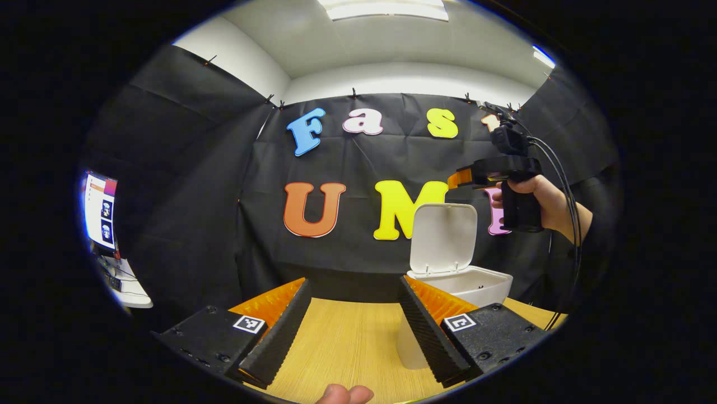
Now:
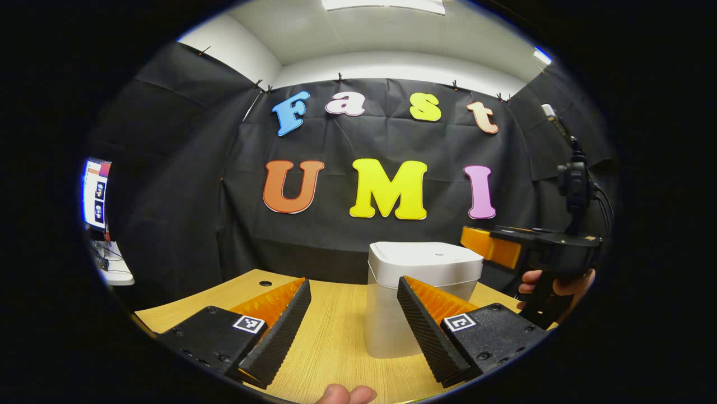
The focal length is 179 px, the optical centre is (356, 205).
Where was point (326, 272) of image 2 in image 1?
[353, 294]
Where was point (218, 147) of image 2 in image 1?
[232, 167]
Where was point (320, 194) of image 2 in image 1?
[343, 218]
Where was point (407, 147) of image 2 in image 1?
[427, 166]
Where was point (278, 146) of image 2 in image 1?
[296, 167]
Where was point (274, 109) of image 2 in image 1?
[289, 126]
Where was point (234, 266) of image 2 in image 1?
[255, 289]
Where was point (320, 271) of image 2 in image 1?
[346, 293]
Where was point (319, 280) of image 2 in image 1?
[345, 301]
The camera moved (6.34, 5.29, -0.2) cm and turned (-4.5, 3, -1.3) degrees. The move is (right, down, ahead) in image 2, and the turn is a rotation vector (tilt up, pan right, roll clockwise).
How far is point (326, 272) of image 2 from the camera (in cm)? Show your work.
In image 1: (353, 294)
Lens distortion: too large to triangulate
Estimated depth ~ 71.7 cm
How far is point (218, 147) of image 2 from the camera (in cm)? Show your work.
In image 1: (232, 167)
Lens distortion: too large to triangulate
Estimated depth ~ 67.1 cm
